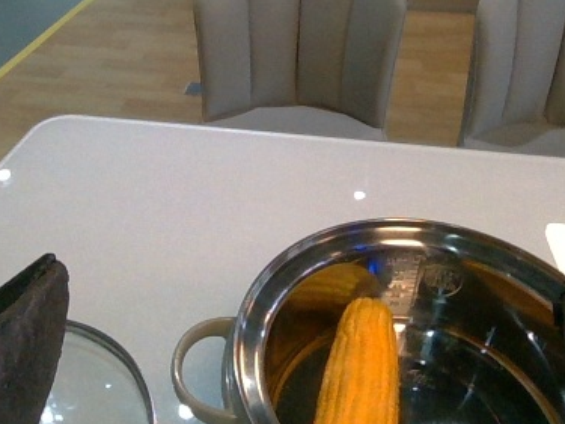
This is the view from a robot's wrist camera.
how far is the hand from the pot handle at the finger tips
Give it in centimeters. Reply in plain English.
Distance from the fingertips to the pot handle: 26.9 centimetres.
